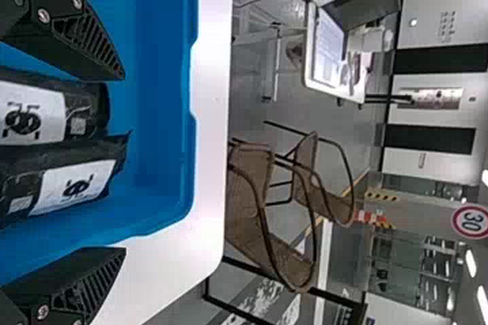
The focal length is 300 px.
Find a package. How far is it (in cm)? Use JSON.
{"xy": [45, 109], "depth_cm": 24.0}
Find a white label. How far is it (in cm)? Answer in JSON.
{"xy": [75, 182], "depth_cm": 24.8}
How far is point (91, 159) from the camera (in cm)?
25.1
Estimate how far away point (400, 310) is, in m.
7.989
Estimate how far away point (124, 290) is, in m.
0.390
